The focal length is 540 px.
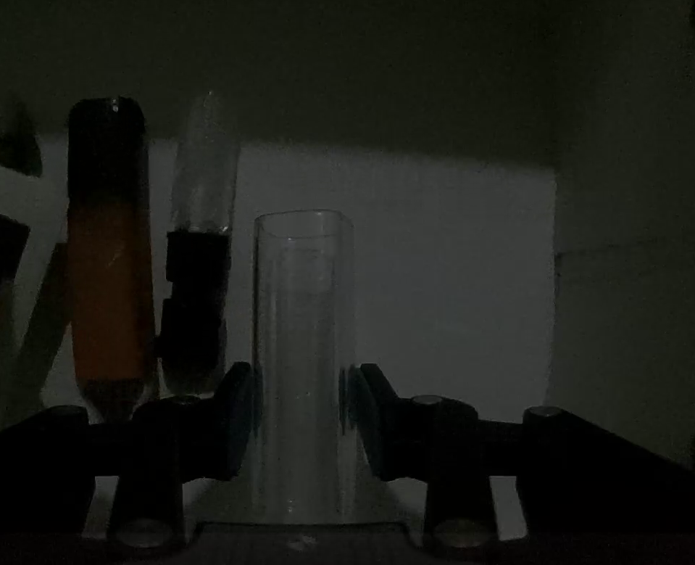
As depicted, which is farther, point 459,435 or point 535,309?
point 535,309

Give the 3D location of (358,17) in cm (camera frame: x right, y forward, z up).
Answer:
(0.5, 18.3, 9.7)

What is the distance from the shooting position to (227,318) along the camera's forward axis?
178mm

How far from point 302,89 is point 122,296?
9.3 centimetres

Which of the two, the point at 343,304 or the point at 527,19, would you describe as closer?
the point at 343,304

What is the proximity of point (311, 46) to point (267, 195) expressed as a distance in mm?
57

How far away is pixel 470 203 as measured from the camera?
0.185m

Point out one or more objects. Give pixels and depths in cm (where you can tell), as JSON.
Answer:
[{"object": "orange-and-black marker", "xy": [108, 255], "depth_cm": 15.6}, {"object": "clear-capped black pen", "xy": [198, 261]}, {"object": "clear plastic tube", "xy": [302, 341]}]

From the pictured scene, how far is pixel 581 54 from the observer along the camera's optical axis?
0.183 m

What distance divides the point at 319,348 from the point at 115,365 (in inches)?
2.67

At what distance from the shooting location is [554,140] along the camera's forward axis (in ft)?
0.627

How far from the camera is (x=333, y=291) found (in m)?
0.140

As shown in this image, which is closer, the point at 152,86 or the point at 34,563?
the point at 34,563

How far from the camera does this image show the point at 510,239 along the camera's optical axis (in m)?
0.186

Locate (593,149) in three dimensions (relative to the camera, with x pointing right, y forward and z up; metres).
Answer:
(0.091, 0.180, 0.047)

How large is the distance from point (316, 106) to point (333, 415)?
10.5 cm

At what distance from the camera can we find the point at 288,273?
139mm

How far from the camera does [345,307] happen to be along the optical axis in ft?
0.470
